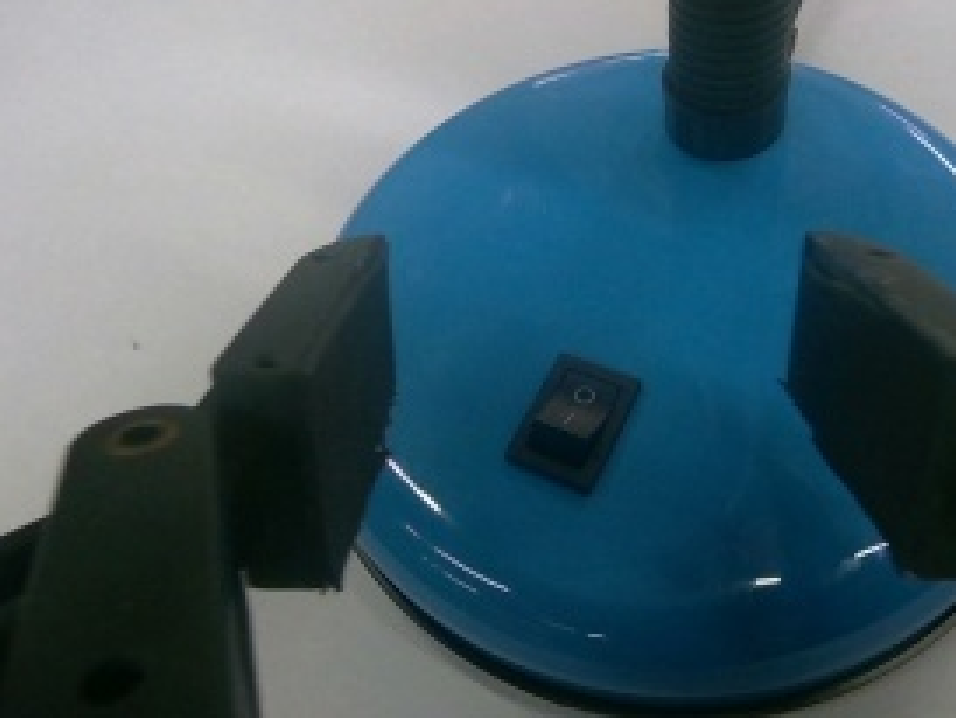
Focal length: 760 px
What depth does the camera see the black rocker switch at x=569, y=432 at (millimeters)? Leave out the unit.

119

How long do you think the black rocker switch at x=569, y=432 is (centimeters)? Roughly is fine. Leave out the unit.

2

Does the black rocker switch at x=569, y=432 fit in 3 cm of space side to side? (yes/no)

yes

